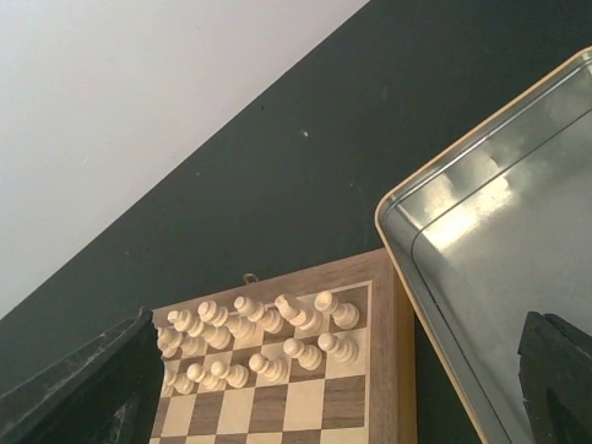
How far ahead, along the approach direction, is the board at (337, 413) from the gripper fingers?
=> 12.5 centimeters
The pawn at (308, 355): nearer than 10 centimeters to the end effector's fingertips? Return a boolean.
=> false
In the gripper's own coordinates, how far up or down is the board from its approach axis?
=> 18.4 centimeters down
